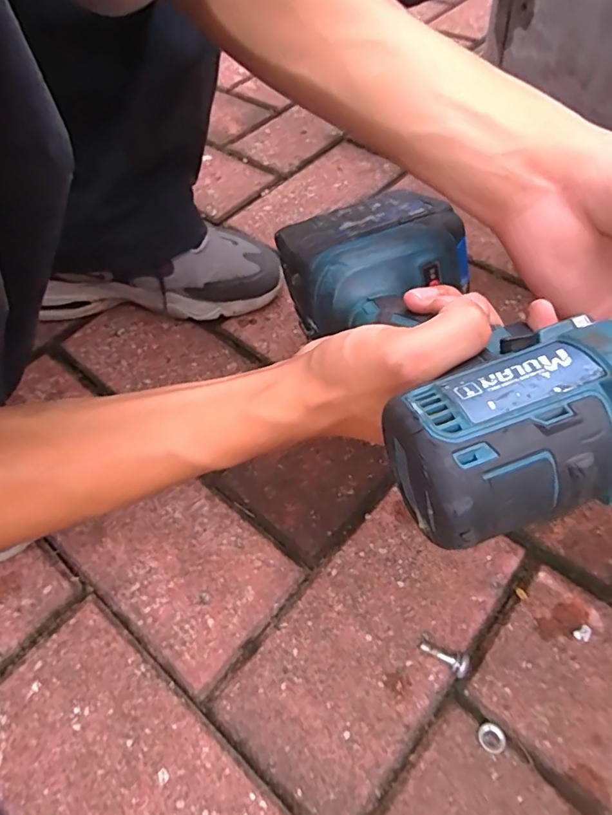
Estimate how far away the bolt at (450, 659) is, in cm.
33.0
